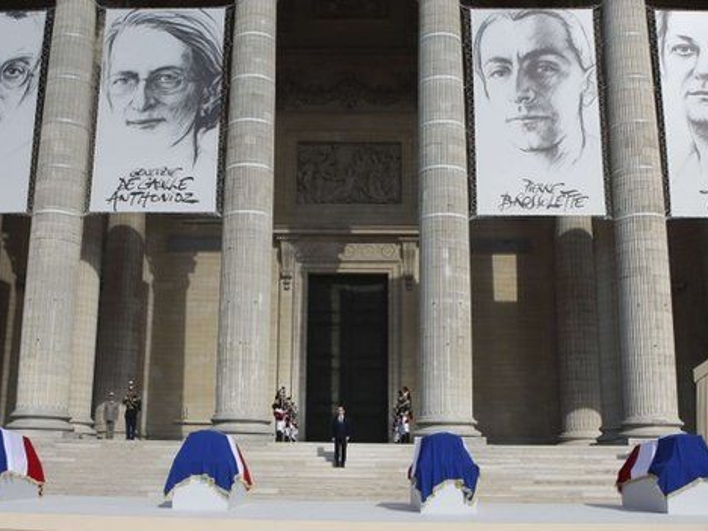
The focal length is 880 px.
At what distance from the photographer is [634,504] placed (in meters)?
13.7

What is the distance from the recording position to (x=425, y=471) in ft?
42.4

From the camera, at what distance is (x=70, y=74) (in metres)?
22.0

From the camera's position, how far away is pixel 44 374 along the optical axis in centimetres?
2016

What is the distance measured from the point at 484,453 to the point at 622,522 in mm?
7424

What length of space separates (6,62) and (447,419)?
46.5 feet

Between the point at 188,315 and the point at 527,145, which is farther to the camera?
the point at 188,315

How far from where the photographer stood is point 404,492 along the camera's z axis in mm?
16776

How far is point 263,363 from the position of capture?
20.0 metres

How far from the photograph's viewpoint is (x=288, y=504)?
14.3 meters

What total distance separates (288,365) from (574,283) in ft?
29.5

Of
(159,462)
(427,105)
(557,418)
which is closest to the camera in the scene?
(159,462)

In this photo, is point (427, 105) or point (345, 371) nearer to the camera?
point (427, 105)

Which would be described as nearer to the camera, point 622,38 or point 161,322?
point 622,38

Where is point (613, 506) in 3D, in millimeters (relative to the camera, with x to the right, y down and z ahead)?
(4371, 4052, 14743)

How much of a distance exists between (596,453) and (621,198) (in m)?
6.20

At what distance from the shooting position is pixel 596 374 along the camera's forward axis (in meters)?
25.5

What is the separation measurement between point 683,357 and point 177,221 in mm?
16738

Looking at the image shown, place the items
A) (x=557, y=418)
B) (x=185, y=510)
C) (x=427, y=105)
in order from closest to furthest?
1. (x=185, y=510)
2. (x=427, y=105)
3. (x=557, y=418)

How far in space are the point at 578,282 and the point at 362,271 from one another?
6.83m

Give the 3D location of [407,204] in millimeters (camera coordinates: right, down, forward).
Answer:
(1755, -1977, 28616)

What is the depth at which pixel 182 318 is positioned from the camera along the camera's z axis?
2820cm

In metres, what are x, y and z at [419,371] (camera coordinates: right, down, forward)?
(1.51, 2.43, 20.15)
